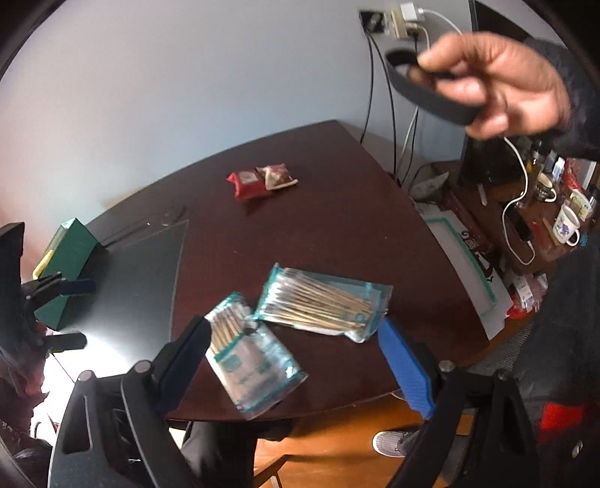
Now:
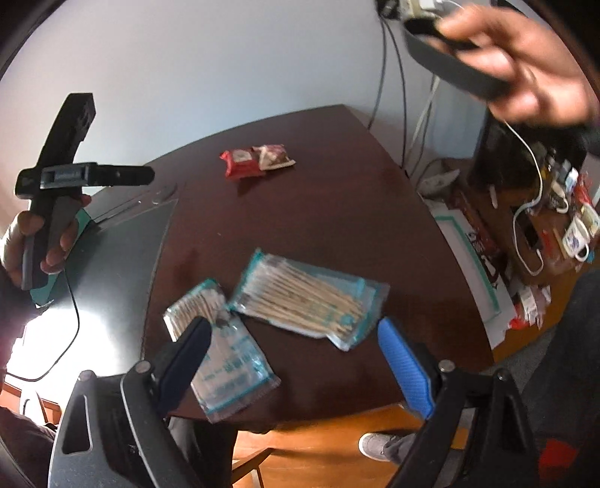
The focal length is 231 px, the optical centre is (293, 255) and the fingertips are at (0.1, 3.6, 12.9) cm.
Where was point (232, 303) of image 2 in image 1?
[258, 313]
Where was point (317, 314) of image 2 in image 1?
[333, 315]
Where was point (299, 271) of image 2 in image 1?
[313, 280]
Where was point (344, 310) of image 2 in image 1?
[356, 310]
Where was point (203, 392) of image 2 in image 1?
[239, 394]
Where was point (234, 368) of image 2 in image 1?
[265, 369]
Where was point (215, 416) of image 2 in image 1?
[251, 414]
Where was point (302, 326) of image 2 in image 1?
[321, 327]
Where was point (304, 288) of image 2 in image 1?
[320, 294]
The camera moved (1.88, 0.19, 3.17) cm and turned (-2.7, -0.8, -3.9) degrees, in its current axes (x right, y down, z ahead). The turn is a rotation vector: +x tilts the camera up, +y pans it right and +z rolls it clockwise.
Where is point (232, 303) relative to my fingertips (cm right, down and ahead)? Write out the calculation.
Match in image 1: (258, 313)
Lens distortion: small
Without the rotation = (258, 313) rotated by (2.7, 0.8, 3.9) degrees = (258, 299)
Disparity in x = 258 − 232 = 26 px
Pixels from centre = 258 − 293 = -35 px
Depth = (focal length × move right − pixels from centre × move ahead) ÷ disparity = (231 × 1.88 − (-35) × 3.17) ÷ 26 = (434.28 − (-110.95)) ÷ 26 = 545.23 ÷ 26 = 21.0 cm
Right of the camera ≈ -5.8 cm
Down from the camera ≈ 4.5 cm
From the fingertips = (right, down, depth) − fingertips = (-5.8, 4.5, 21.0) − (0.1, 3.6, 12.9) = (-5.9, 0.9, 8.1) cm
Between the fingers? no
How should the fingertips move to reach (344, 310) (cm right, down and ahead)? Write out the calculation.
Match in image 1: (356, 310)
Lens distortion: too large to triangulate
Estimated depth ≈ 18.3 cm
Right of the camera ≈ 4.2 cm
Down from the camera ≈ 4.5 cm
From the fingertips = (right, down, depth) − fingertips = (4.2, 4.5, 18.3) − (0.1, 3.6, 12.9) = (4.1, 0.9, 5.4) cm
Between the fingers? no
